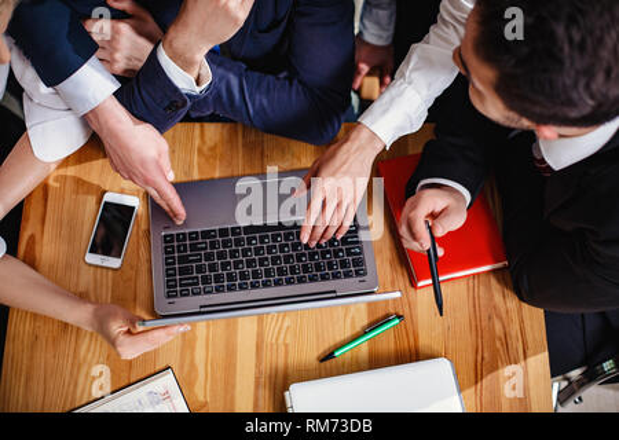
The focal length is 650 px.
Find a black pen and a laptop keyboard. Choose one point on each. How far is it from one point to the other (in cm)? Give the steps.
Black pen: at (435, 268), depth ~ 95.8 cm
Laptop keyboard: at (255, 259), depth ~ 98.4 cm
Difference across the image ~ 26.6 cm
Depth difference = 98.4 - 95.8 = 2.6 cm
Total distance = sqrt(difference across the image**2 + depth difference**2) = sqrt(26.6**2 + 2.6**2) = 26.7 cm
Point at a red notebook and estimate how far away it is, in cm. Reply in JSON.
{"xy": [454, 244], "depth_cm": 100.2}
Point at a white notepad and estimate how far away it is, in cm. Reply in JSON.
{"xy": [383, 391], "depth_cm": 94.0}
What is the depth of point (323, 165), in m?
1.024
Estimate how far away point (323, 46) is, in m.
1.059
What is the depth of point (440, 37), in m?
1.036
